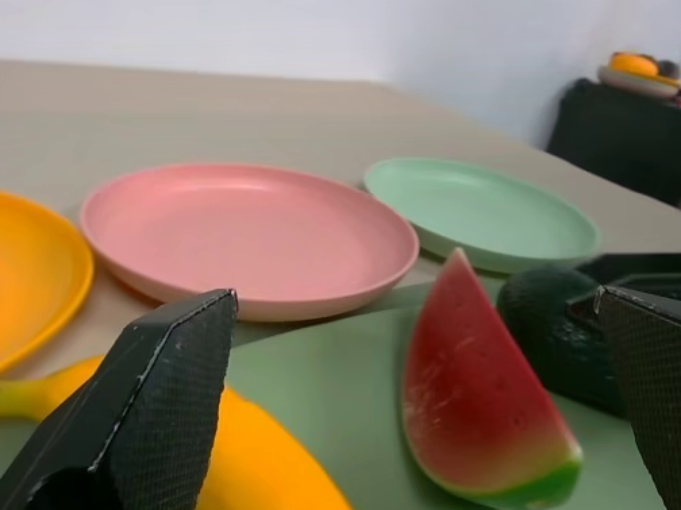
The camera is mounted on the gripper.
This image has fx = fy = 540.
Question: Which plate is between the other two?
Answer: The pink one.

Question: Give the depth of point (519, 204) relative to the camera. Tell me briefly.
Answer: The camera sees point (519, 204) at a depth of 18.9 inches.

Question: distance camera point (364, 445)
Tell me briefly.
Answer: The distance from the camera to point (364, 445) is 8.1 inches.

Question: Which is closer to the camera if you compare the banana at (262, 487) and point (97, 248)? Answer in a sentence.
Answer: Looking at the banana at (262, 487) and point (97, 248), the camera sits closer to the banana at (262, 487).

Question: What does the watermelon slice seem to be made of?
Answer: It looks like it's made of plastic or foam, like a toy.

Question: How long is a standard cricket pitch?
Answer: 22 yards, about 20 metres.

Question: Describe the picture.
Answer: A gripper's two dark fingers reach over a table with orange, pink and light green plates, a yellow banana, a toy-like watermelon slice and a dark green object.

